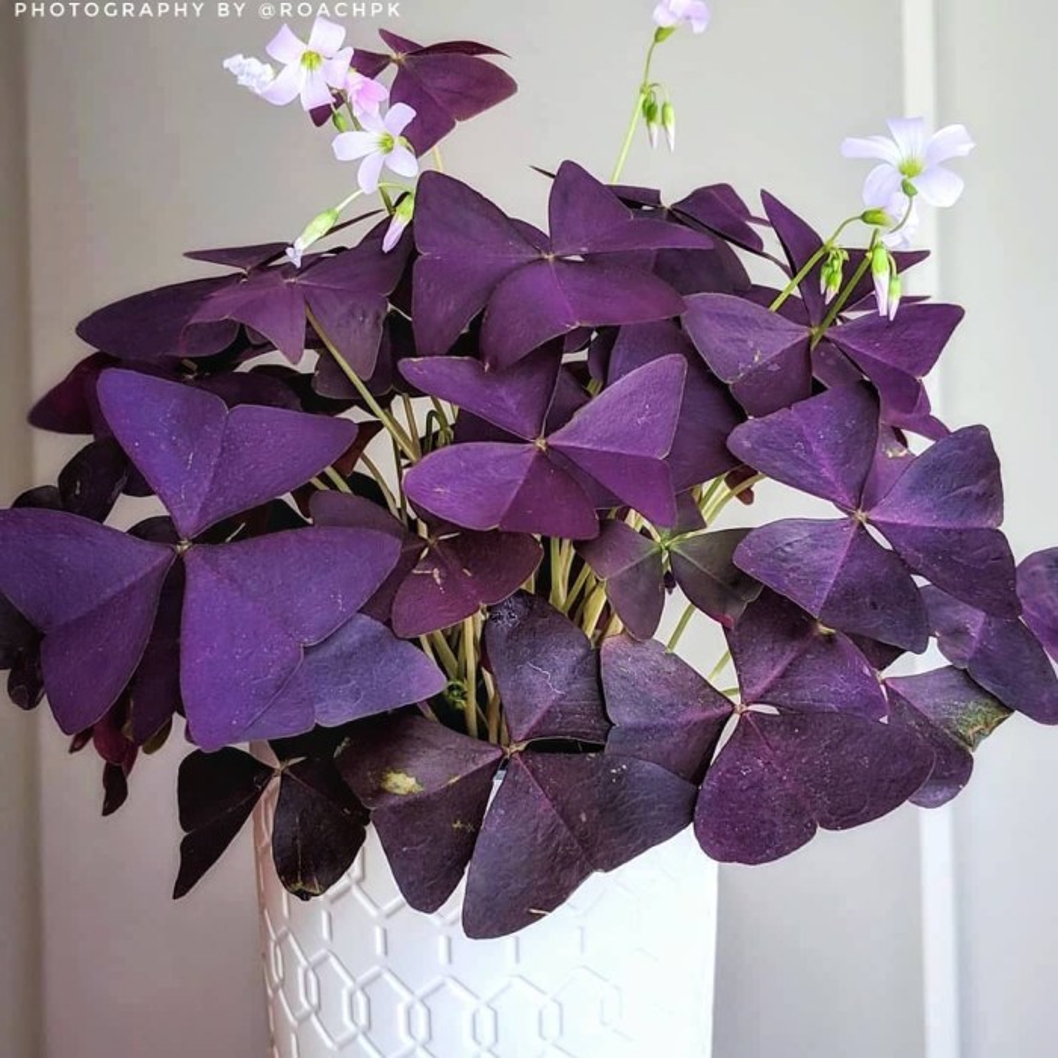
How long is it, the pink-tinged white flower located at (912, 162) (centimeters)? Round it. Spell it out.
three centimetres

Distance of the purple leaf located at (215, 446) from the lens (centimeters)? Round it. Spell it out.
thirty-five centimetres

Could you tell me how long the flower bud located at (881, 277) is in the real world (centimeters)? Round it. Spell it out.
two centimetres

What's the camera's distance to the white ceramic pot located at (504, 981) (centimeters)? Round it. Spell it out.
thirty-nine centimetres

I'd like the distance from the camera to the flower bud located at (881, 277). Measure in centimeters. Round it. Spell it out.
thirty-eight centimetres

